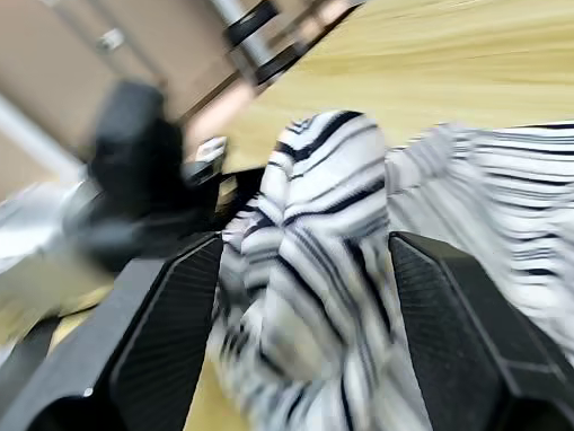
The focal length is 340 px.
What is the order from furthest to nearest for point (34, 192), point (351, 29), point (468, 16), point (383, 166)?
point (351, 29)
point (468, 16)
point (34, 192)
point (383, 166)

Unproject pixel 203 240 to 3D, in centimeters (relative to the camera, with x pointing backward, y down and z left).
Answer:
(-9.7, 0.7, 2.3)

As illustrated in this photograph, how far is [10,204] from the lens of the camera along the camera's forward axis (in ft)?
0.860

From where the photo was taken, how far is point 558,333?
123 millimetres

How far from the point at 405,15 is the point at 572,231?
0.455 metres

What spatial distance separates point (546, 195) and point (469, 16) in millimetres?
293

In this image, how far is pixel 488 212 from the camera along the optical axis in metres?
0.175

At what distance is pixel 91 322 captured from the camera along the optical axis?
0.063m

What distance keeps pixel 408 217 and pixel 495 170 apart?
0.060m

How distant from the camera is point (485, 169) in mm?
193

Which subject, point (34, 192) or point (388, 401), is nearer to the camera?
point (388, 401)

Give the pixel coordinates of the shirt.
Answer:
(318, 222)

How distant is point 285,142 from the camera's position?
148 millimetres

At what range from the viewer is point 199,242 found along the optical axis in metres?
0.094

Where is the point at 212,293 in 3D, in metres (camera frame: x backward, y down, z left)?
(-0.099, 0.022, 0.021)

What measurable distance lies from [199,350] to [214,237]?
31mm

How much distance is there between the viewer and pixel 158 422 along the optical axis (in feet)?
0.217

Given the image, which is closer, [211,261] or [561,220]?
[211,261]
